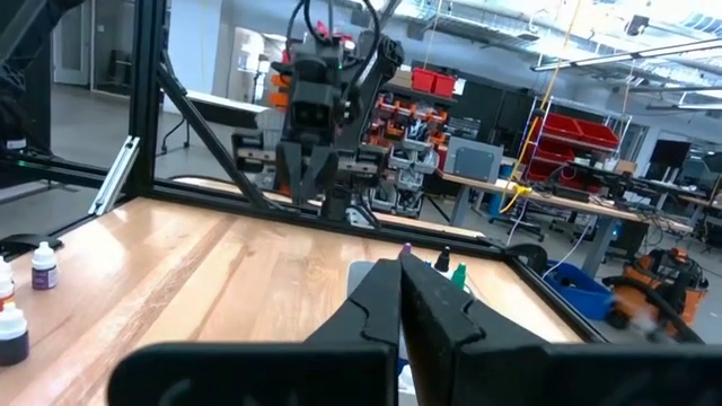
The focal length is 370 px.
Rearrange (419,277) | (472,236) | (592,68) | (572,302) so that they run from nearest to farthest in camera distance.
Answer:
(419,277) → (472,236) → (572,302) → (592,68)

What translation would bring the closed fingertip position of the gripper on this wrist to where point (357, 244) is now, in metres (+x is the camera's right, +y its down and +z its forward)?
(-0.021, 0.053, 0.563)

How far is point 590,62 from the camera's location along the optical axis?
4.559 meters

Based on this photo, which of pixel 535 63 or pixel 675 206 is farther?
pixel 535 63

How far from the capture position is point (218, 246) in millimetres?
542

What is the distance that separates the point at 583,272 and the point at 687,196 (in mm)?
2080

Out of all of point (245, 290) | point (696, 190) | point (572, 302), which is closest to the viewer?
point (245, 290)

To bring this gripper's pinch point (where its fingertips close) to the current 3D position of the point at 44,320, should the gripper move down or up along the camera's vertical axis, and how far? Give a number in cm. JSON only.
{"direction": "down", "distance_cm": 8.6}

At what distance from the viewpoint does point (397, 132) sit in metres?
2.232

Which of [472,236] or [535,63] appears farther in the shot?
[535,63]

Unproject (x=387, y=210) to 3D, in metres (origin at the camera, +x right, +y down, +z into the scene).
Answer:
(0.157, 0.031, 2.315)

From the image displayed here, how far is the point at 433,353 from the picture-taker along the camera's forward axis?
70 mm

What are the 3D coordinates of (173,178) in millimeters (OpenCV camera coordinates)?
(-392, -55, 749)

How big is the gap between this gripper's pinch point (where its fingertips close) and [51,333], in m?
0.363

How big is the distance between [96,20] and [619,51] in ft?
21.520

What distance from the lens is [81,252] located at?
446 mm

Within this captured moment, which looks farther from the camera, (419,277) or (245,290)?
(245,290)

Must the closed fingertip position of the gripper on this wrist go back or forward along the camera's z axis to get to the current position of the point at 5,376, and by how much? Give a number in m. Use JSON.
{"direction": "forward", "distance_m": 0.159}

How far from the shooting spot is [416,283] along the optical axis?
8.4 cm

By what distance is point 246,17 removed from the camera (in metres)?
4.505

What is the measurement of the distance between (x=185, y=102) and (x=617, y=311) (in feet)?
9.655

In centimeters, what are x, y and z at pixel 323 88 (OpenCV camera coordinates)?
(-4.5, -13.4, 41.8)

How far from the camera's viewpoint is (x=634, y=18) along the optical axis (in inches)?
161.42

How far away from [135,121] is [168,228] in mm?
204

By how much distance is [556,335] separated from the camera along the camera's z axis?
503 mm

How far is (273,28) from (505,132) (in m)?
3.168

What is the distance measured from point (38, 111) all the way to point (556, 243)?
4159mm
